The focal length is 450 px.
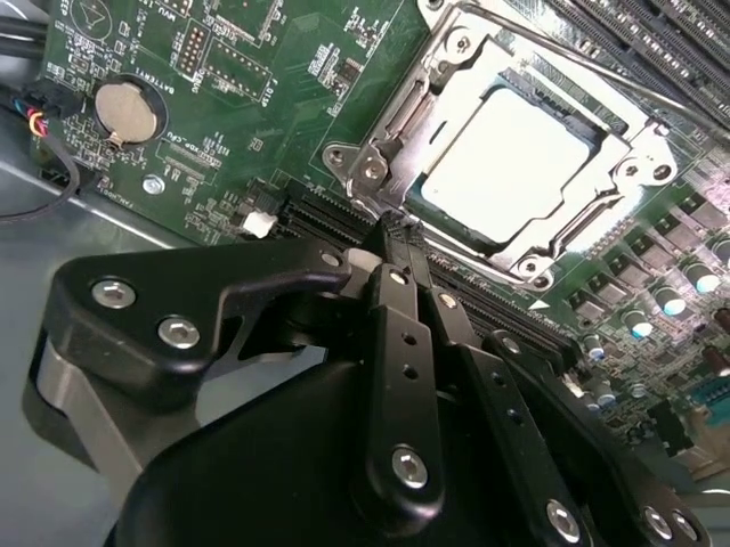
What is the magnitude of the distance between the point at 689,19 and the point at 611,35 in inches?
0.77

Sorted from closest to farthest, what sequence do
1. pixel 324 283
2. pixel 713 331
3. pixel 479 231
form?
pixel 324 283
pixel 479 231
pixel 713 331

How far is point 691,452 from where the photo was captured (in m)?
0.196

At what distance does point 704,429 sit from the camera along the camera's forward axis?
0.207 meters

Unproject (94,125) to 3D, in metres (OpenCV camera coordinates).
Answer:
(-0.093, -0.051, 0.156)

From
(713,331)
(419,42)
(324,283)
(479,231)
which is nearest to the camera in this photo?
(324,283)

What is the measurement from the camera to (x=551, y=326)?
19.3 cm

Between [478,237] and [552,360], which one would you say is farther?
[552,360]

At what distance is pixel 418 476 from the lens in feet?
0.204

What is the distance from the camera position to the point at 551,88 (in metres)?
0.133

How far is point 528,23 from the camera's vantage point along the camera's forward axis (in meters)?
0.127

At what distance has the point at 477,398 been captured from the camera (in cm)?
8.7

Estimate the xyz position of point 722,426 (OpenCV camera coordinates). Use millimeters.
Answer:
(162, 70, 202)

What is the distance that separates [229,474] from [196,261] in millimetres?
42

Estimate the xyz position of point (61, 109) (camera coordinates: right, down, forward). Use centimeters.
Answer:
(-9.6, -5.1, 14.2)

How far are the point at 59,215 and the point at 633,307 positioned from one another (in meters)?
0.222

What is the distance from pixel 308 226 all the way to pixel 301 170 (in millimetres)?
20

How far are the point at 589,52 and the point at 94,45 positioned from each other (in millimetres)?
150

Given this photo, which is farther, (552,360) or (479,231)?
(552,360)

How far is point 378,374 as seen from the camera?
0.078m

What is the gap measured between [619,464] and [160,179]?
16.3 cm

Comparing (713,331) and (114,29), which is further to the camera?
(713,331)

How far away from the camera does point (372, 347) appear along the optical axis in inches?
3.44
